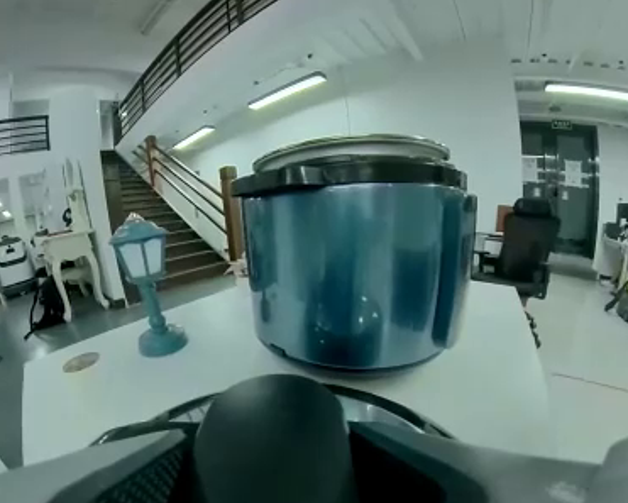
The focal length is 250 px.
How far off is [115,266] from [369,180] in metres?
2.402

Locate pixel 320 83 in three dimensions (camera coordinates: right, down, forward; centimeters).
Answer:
(16.9, -237.0, 348.0)

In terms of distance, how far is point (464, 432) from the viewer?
16.9 cm

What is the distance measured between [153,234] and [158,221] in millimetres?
3555

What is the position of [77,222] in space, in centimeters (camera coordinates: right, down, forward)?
(-217.5, -39.1, 180.7)

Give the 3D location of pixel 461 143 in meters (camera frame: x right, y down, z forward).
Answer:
(1.641, -1.232, 2.747)

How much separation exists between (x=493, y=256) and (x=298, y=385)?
9.004 feet

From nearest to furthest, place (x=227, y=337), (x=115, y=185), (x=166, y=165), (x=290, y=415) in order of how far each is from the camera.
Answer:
1. (x=290, y=415)
2. (x=227, y=337)
3. (x=115, y=185)
4. (x=166, y=165)

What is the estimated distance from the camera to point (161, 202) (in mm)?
3664

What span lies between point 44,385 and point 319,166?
40.6cm

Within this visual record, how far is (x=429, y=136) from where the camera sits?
2.915 metres

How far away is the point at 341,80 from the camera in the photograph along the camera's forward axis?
10.893ft

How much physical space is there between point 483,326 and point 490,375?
13.7 centimetres

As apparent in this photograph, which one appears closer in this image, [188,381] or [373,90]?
[188,381]

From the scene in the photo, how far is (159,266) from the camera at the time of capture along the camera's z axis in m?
0.292

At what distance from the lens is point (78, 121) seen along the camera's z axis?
172.3 centimetres

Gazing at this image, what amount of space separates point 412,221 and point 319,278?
83 millimetres

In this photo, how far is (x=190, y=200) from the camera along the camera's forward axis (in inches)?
135.50

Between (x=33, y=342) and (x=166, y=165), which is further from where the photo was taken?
(x=166, y=165)

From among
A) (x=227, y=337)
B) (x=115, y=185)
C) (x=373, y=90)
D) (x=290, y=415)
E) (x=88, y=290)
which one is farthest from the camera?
(x=373, y=90)

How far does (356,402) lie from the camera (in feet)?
0.475

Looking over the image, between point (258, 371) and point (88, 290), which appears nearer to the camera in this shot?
point (258, 371)

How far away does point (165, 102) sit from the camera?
351.4 cm
